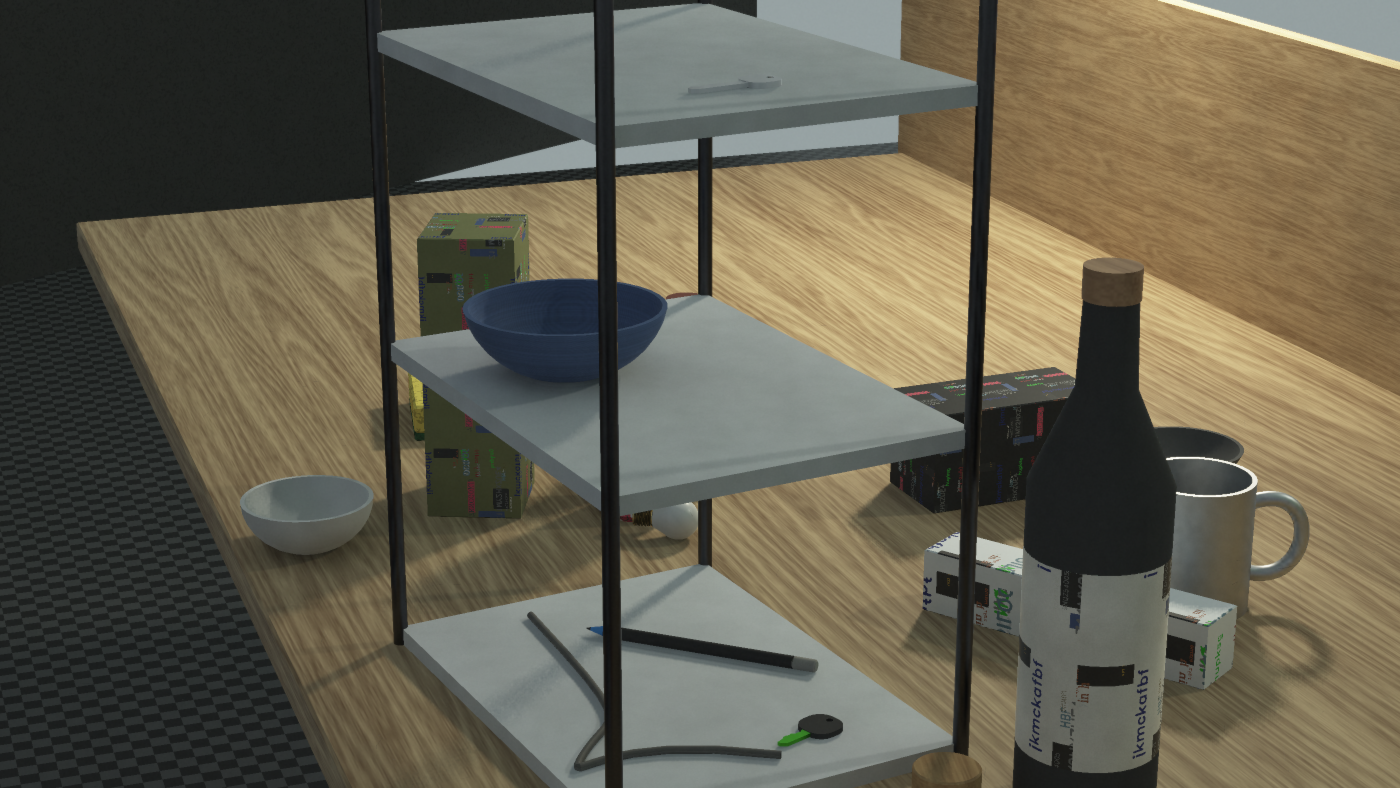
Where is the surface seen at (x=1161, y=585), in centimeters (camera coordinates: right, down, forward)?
(23.5, 9.7, 120.6)

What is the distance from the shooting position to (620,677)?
1.195 meters

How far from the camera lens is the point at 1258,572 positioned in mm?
1522

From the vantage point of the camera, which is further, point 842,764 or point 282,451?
point 282,451

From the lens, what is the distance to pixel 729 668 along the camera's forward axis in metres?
1.415

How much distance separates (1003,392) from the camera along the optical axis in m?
1.710

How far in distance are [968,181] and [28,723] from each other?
147.0 cm

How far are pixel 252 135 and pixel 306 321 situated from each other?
3639mm

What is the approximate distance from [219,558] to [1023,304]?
1.879m

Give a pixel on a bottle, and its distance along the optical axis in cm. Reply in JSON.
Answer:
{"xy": [1096, 564], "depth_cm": 118.9}

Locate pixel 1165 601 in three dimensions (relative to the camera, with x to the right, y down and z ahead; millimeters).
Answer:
(238, 106, 1215)

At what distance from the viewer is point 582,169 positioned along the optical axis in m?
6.250

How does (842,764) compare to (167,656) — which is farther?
(167,656)

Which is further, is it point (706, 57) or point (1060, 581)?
point (706, 57)

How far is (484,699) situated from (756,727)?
161mm

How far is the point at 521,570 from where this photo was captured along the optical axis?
1.585 meters

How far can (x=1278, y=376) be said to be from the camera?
1.982 metres

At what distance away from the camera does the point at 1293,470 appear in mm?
1767
